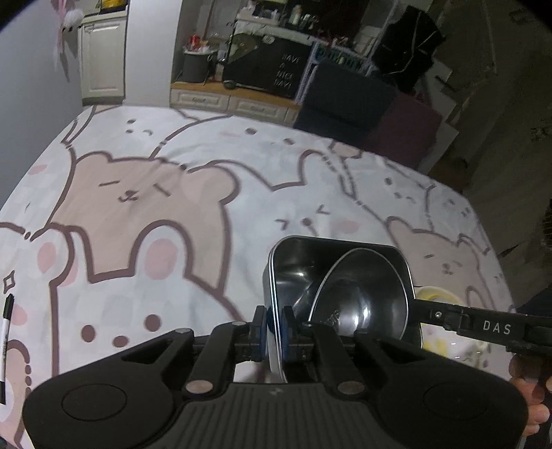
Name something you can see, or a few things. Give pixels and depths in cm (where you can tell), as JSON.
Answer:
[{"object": "pen", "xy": [6, 332]}, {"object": "round metal bowl", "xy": [362, 297], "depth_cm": 19.4}, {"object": "bear-print cloth", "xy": [138, 193], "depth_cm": 35.6}, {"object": "square metal tray", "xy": [293, 263], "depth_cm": 17.1}]

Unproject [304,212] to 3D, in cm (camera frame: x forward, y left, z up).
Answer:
(42.7, -4.8, 6.7)

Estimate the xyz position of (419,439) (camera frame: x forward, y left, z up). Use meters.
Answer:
(0.037, -0.030, -0.040)

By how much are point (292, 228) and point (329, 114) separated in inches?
38.16

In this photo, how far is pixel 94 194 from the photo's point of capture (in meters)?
0.331

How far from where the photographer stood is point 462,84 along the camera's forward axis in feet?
4.714

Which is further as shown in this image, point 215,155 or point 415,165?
point 415,165

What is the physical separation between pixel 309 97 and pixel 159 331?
1157 millimetres

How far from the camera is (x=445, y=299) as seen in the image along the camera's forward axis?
33.3cm

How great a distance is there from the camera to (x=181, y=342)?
3.51 inches

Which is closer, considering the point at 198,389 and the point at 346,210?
the point at 198,389

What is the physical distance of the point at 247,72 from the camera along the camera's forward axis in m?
1.676

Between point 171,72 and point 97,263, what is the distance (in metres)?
1.994

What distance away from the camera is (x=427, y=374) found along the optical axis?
0.058m

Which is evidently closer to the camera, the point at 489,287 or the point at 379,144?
the point at 489,287

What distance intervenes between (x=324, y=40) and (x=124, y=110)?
1.704 m

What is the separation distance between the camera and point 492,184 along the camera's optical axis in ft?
6.690

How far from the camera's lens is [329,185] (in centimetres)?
49.1
